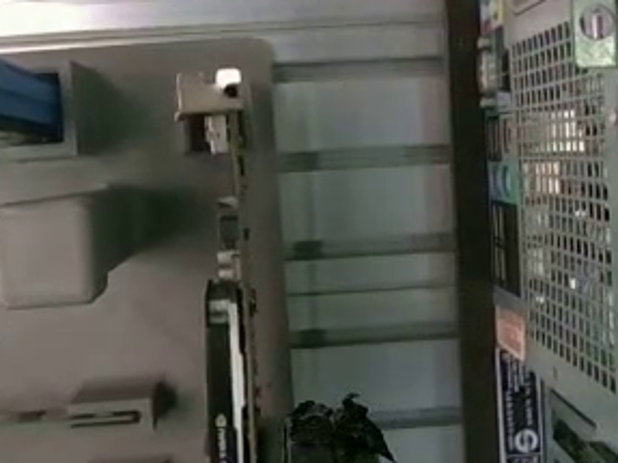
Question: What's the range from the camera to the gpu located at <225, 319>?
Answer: approximately 302 millimeters

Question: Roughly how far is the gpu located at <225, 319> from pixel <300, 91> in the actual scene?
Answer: approximately 122 millimeters

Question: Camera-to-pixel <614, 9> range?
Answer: approximately 226 millimeters

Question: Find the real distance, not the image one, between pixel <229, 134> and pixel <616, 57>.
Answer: approximately 131 millimeters

